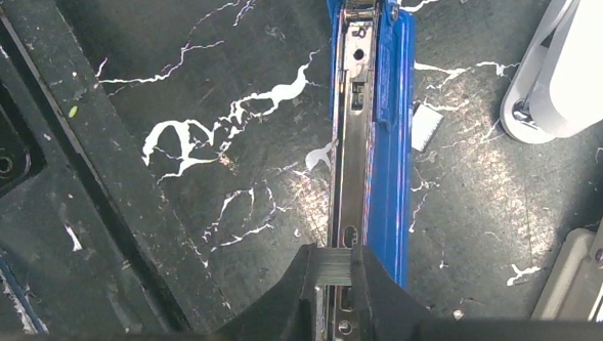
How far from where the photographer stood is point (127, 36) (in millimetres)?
219

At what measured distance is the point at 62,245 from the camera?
0.239 metres

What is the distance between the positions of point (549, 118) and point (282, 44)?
0.117 m

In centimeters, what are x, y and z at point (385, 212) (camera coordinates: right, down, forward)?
(3.5, 1.7, 18.2)

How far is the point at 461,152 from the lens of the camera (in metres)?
0.193

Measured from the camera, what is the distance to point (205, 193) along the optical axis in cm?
21.8

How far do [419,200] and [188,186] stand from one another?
0.110 metres

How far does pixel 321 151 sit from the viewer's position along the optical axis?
205 mm

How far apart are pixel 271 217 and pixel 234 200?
2.0 cm

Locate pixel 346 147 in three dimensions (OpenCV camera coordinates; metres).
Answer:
(0.018, -0.009, 0.173)

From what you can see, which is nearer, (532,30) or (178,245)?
(532,30)

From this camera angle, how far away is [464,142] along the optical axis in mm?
192

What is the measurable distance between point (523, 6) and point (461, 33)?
2.8 cm

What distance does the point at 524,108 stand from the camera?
177mm

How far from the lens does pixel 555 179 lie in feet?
0.609

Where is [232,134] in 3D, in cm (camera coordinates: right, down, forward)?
(-3.2, -1.7, 21.3)

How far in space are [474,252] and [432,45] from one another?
0.311ft

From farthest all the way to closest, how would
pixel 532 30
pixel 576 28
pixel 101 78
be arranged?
pixel 101 78
pixel 532 30
pixel 576 28

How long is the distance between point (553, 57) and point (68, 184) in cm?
22.9

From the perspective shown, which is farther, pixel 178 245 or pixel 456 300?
pixel 178 245

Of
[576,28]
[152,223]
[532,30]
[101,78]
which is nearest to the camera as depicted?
[576,28]

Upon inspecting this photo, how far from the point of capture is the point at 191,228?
0.221 meters

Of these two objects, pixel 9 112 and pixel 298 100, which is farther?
pixel 9 112
